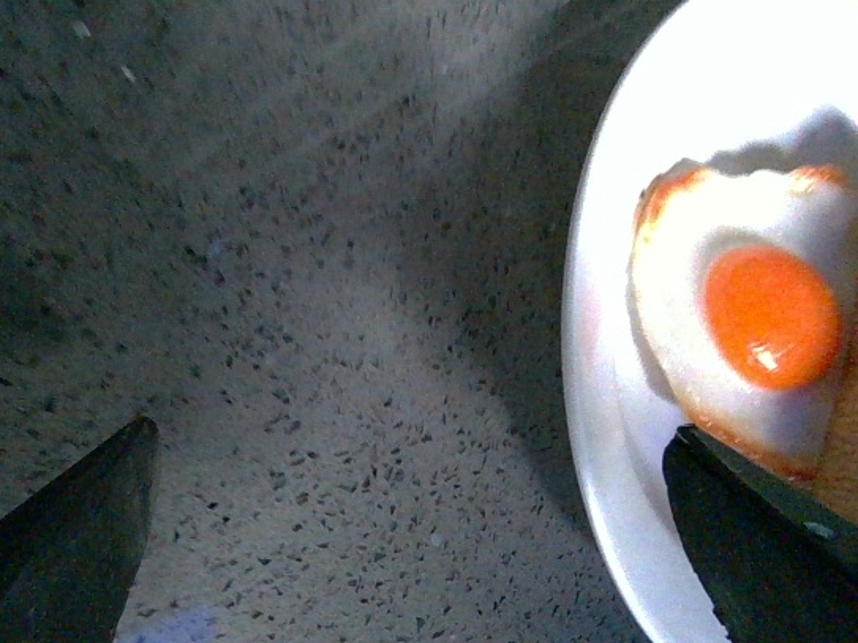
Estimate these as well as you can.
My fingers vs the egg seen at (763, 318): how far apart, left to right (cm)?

right: 10.4 cm

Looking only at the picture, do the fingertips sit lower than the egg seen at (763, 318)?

yes

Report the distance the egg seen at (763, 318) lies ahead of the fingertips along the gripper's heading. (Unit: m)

approximately 0.069 m

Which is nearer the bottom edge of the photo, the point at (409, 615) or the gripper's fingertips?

the point at (409, 615)

